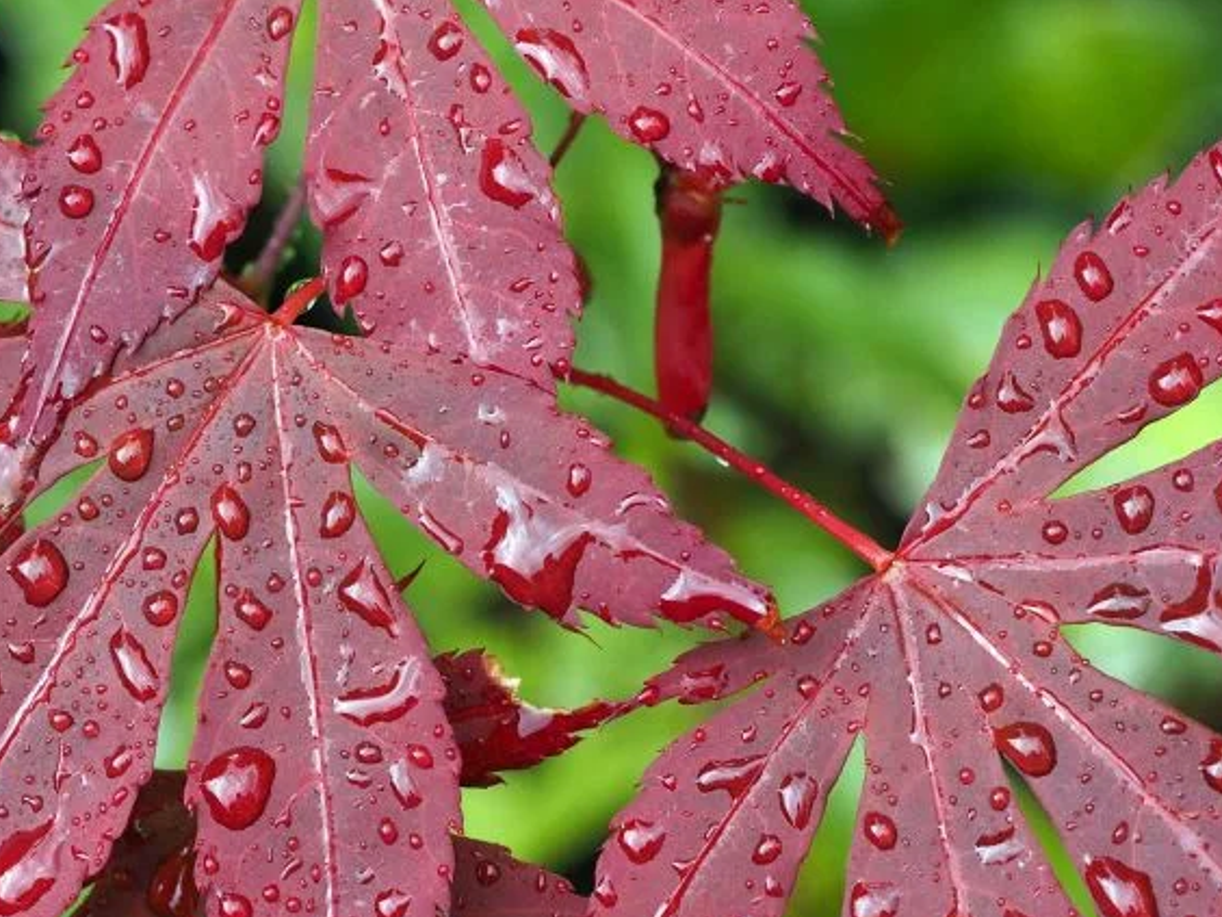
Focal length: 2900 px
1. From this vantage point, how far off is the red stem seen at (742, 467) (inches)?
5.2
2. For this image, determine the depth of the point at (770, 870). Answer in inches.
4.7
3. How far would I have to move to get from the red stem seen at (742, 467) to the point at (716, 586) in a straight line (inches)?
0.7
